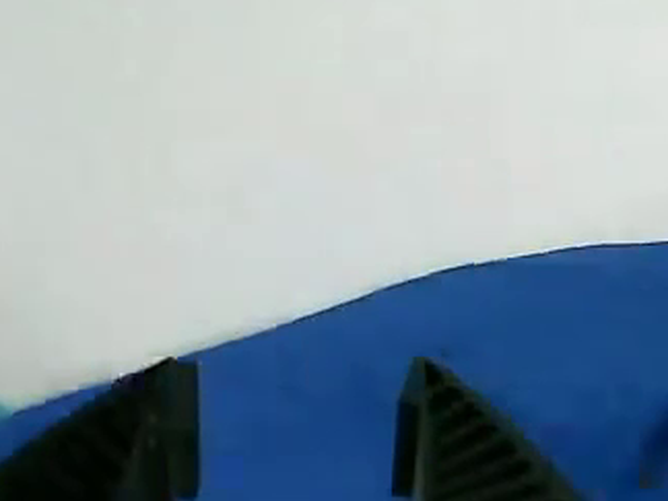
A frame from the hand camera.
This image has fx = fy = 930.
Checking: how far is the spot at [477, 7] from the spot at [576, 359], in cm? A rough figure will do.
~14 cm.
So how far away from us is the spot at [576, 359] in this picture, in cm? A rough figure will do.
~30 cm.
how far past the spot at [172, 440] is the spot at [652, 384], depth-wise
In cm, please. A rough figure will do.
~17 cm.
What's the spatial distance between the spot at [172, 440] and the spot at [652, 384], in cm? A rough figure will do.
~21 cm.
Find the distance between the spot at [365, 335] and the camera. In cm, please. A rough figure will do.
~32 cm.
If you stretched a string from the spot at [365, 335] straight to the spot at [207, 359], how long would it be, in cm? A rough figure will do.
~6 cm.
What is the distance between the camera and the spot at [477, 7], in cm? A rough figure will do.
~36 cm.
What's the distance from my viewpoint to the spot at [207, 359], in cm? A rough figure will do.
~33 cm.
